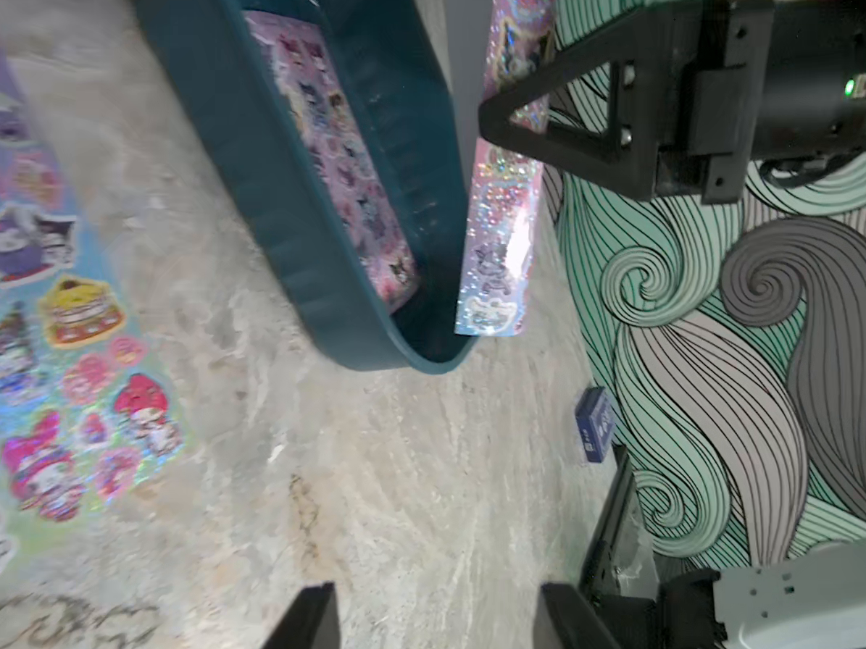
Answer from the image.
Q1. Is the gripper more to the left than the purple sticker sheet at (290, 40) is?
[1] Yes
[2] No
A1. 2

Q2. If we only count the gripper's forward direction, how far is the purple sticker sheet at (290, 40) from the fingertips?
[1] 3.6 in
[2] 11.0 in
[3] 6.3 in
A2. 2

